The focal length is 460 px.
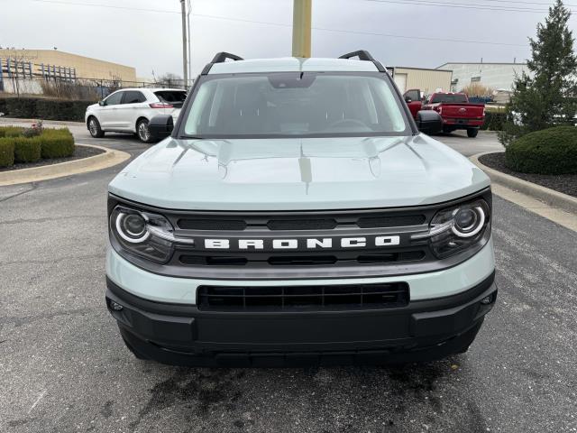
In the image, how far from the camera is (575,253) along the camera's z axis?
4.75 metres

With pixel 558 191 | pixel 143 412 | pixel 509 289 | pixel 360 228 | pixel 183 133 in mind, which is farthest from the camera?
pixel 558 191

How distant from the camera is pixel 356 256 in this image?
1.93m

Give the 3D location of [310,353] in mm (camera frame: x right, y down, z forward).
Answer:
(97, 600, 2006)

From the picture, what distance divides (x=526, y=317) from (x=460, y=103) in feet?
57.8

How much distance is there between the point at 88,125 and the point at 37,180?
27.4 feet

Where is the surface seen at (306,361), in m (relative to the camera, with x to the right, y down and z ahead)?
(0.08, 0.65, 2.06)

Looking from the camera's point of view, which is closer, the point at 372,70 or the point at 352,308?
the point at 352,308

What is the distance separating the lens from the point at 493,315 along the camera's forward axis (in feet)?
11.1

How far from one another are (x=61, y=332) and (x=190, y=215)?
74.3 inches

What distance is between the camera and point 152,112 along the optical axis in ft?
45.2

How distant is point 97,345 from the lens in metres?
3.01

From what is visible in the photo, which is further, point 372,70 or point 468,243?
point 372,70

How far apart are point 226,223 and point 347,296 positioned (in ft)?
1.96

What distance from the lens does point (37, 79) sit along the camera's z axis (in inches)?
1286

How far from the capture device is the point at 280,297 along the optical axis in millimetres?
1923

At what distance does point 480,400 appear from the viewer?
245 centimetres

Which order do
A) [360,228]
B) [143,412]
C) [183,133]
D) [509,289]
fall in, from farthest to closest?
[509,289] > [183,133] > [143,412] > [360,228]

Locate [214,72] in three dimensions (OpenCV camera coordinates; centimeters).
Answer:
(-61, -118, 373)

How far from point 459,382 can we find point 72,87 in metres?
30.0

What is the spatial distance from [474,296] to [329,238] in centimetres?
72

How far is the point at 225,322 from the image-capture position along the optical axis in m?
1.91

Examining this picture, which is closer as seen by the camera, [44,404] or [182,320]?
[182,320]
